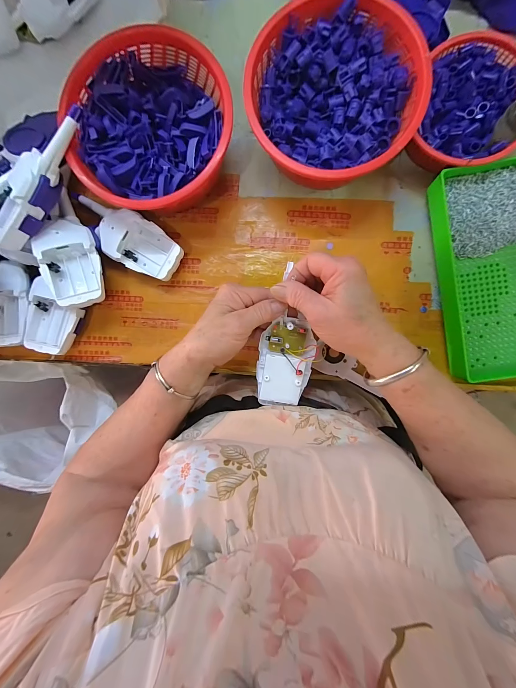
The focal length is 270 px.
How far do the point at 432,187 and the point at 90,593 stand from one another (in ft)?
1.597

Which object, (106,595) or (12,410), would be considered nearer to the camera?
(106,595)

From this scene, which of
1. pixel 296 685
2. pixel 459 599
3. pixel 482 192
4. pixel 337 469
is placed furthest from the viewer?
pixel 482 192

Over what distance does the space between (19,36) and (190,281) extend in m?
0.397

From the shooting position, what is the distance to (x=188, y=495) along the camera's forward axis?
20.5cm

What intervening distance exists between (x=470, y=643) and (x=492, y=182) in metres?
0.416

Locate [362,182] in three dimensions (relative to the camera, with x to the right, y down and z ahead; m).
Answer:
(0.133, -0.206, 0.340)

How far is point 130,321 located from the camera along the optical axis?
0.363m

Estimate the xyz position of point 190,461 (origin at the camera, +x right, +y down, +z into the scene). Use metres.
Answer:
(-0.058, 0.101, 0.230)

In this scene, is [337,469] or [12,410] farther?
[12,410]

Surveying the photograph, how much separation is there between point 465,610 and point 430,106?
0.452 m

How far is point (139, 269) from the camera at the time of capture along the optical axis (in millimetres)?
336

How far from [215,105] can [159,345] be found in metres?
0.290

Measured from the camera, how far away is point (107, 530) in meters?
0.223

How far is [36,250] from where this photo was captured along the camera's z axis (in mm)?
306

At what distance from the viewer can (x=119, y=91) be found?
0.291 metres

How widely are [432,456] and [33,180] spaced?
0.496 metres

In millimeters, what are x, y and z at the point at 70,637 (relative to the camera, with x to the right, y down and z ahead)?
(-105, 164, 149)

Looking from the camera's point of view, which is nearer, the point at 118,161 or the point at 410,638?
the point at 410,638

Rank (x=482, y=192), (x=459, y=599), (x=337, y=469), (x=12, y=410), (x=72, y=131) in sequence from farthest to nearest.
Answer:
(x=12, y=410), (x=482, y=192), (x=72, y=131), (x=337, y=469), (x=459, y=599)

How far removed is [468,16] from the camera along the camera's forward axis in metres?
0.329

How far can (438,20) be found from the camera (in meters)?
0.315

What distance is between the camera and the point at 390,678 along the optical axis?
0.438ft
